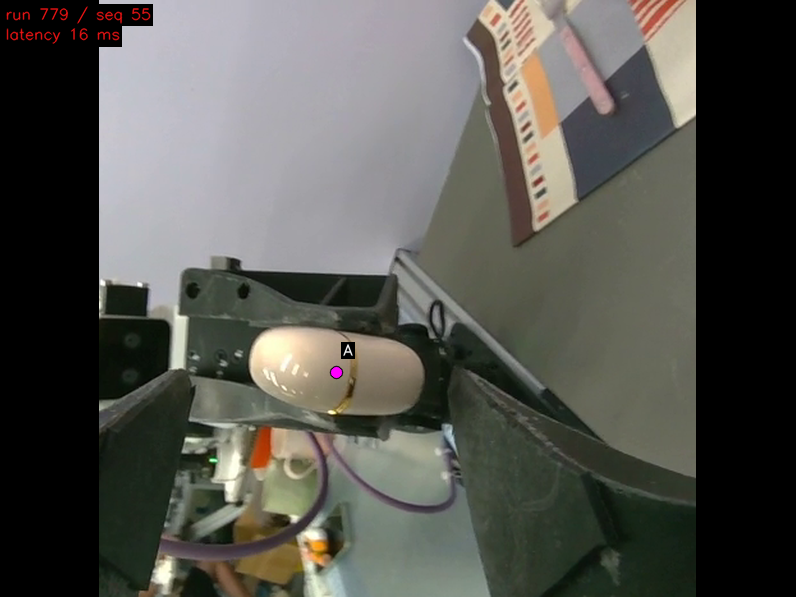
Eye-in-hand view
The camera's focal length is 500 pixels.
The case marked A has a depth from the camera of 12.8 centimetres.
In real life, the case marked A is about 5.1 centimetres long.
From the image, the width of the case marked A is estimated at 2.2 centimetres.
